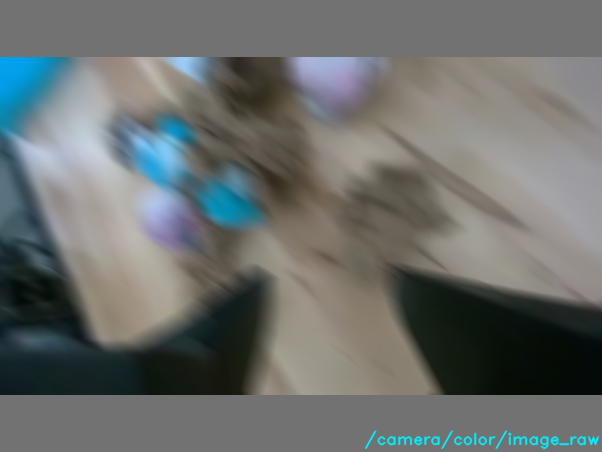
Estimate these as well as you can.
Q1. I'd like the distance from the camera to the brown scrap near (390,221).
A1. Approximately 0.181 meters.

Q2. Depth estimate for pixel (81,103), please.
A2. Somewhere near 0.315 meters.

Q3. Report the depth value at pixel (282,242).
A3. Roughly 0.208 meters from the viewpoint.

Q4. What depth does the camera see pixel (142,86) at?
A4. The camera is 0.282 meters from pixel (142,86).

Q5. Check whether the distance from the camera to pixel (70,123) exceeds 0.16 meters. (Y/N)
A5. Y

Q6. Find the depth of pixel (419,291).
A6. That's 0.088 meters.

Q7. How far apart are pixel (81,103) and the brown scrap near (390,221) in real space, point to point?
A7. About 0.338 meters apart.

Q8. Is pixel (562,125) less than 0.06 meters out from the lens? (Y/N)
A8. N

